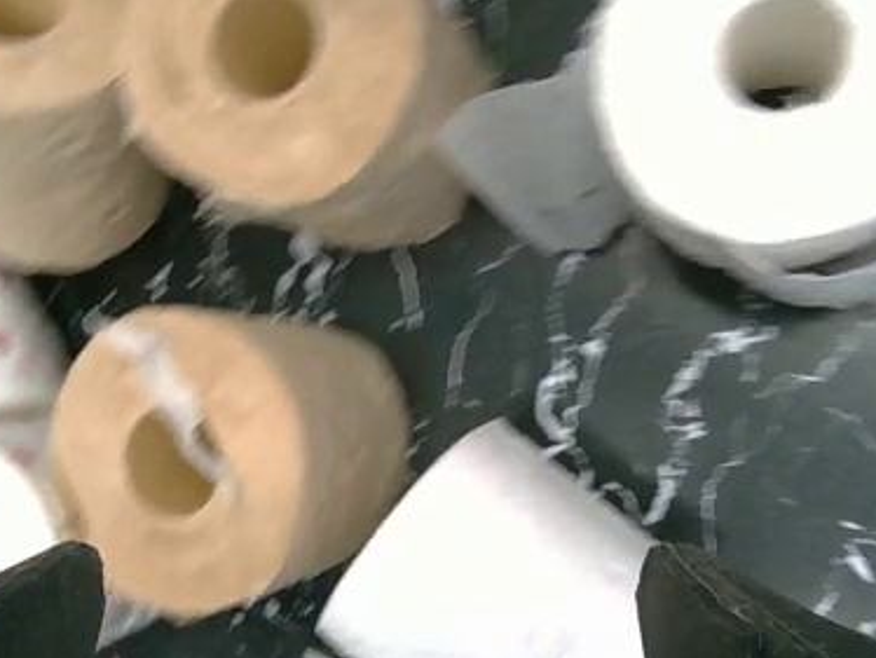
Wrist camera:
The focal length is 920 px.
Question: To head to the loose-sheet roll at x=226, y=446, should the tan roll at x=315, y=40 move down or up in the image?
Answer: Down.

Question: From this view, does the loose-sheet roll at x=226, y=446 appear wider than 0.23 metres?
Answer: No.

Question: Horizontal centring check: should the loose-sheet roll at x=226, y=446 move left or right, with the camera held still?
Answer: Right.

